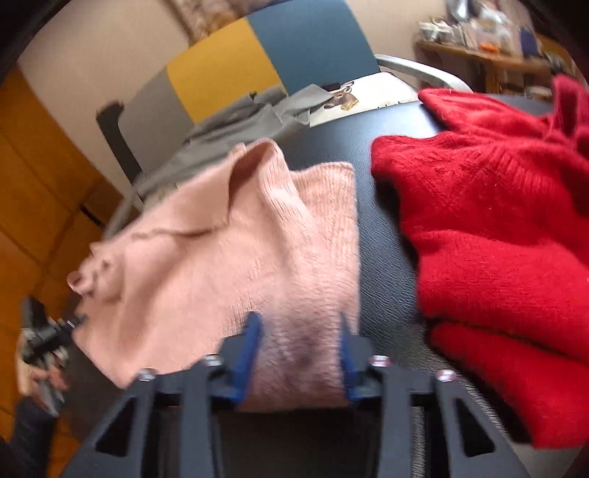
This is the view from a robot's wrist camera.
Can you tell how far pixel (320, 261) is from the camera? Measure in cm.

about 12.8 cm

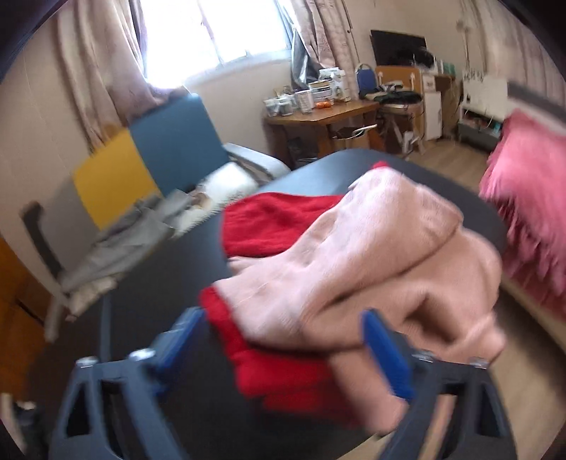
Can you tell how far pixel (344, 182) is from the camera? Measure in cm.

about 49.9 cm

